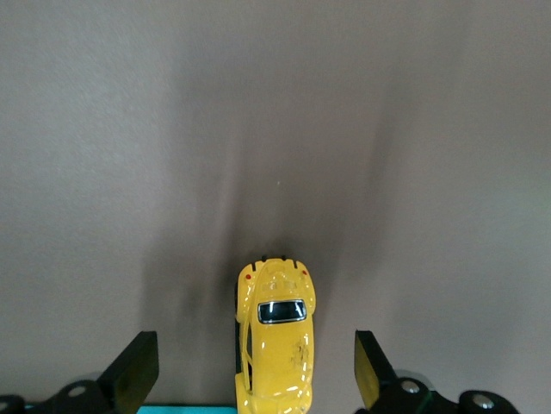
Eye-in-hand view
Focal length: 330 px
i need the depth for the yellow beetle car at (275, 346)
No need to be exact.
I'd say 17 cm.
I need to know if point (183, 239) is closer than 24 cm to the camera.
yes
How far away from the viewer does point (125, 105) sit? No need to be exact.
The camera is 17 cm from point (125, 105).
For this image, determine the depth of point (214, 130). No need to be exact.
18 cm.
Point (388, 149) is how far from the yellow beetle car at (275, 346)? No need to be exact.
Just about 13 cm.
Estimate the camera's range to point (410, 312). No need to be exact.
23 cm.
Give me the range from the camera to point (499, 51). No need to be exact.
21 cm, roughly.
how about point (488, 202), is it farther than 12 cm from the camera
yes
